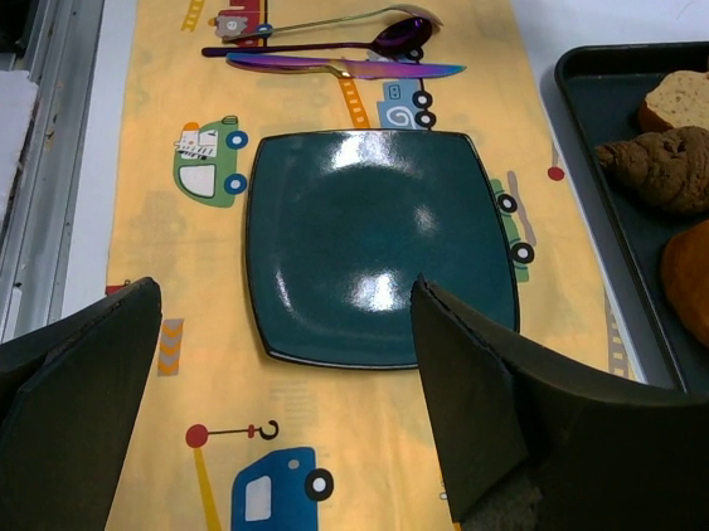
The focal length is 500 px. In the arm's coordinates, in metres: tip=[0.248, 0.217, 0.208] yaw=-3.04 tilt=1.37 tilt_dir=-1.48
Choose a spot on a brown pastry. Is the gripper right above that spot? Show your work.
Brown pastry: pixel (660, 165)
Spot straight below the gripper: (277, 398)
Error right in the image ≈ 0.282 m
Error up in the image ≈ 0.164 m
Image right, in the arm's axes = (cos(yaw), sin(yaw)) = (cos(-3.04), sin(-3.04)) = (-0.995, -0.101)
Image up, in the arm's axes = (-sin(yaw), cos(yaw)) = (0.101, -0.995)
Move = error right × image right + error up × image up = 0.282 × (-0.995, -0.101) + 0.164 × (0.101, -0.995) = (-0.264, -0.192) m
New position = tip + move = (0.248, 0.217) + (-0.264, -0.192) = (-0.016, 0.025) m
Length of the move = √((-0.264)² + (-0.192)²) = 0.326 m
Lined up (within 0.02 m)? 0.326 ≥ 0.02, so no
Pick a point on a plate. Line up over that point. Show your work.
Plate: pixel (358, 210)
Spot straight below the gripper: (277, 398)
Error right in the image ≈ 0.054 m
Error up in the image ≈ 0.130 m
Image right, in the arm's axes = (cos(yaw), sin(yaw)) = (cos(-3.04), sin(-3.04)) = (-0.995, -0.101)
Image up, in the arm's axes = (-sin(yaw), cos(yaw)) = (0.101, -0.995)
Move = error right × image right + error up × image up = 0.054 × (-0.995, -0.101) + 0.130 × (0.101, -0.995) = (-0.041, -0.135) m
New position = tip + move = (0.248, 0.217) + (-0.041, -0.135) = (0.207, 0.082) m
Length of the move = √((-0.041)² + (-0.135)²) = 0.141 m
Lined up to begin with (within 0.02 m)? 0.141 ≥ 0.02, so no
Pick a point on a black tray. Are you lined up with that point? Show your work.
Black tray: pixel (603, 81)
Spot straight below the gripper: (277, 398)
Error right in the image ≈ 0.291 m
Error up in the image ≈ 0.283 m
Image right, in the arm's axes = (cos(yaw), sin(yaw)) = (cos(-3.04), sin(-3.04)) = (-0.995, -0.101)
Image up, in the arm's axes = (-sin(yaw), cos(yaw)) = (0.101, -0.995)
Move = error right × image right + error up × image up = 0.291 × (-0.995, -0.101) + 0.283 × (0.101, -0.995) = (-0.261, -0.311) m
New position = tip + move = (0.248, 0.217) + (-0.261, -0.311) = (-0.013, -0.094) m
Length of the move = √((-0.261)² + (-0.311)²) = 0.406 m
Lined up (within 0.02 m)? 0.406 ≥ 0.02, so no
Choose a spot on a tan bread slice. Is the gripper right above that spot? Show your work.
Tan bread slice: pixel (676, 103)
Spot straight below the gripper: (277, 398)
Error right in the image ≈ 0.328 m
Error up in the image ≈ 0.237 m
Image right, in the arm's axes = (cos(yaw), sin(yaw)) = (cos(-3.04), sin(-3.04)) = (-0.995, -0.101)
Image up, in the arm's axes = (-sin(yaw), cos(yaw)) = (0.101, -0.995)
Move = error right × image right + error up × image up = 0.328 × (-0.995, -0.101) + 0.237 × (0.101, -0.995) = (-0.302, -0.269) m
New position = tip + move = (0.248, 0.217) + (-0.302, -0.269) = (-0.054, -0.052) m
Length of the move = √((-0.302)² + (-0.269)²) = 0.404 m
Lined up (within 0.02 m)? 0.404 ≥ 0.02, so no
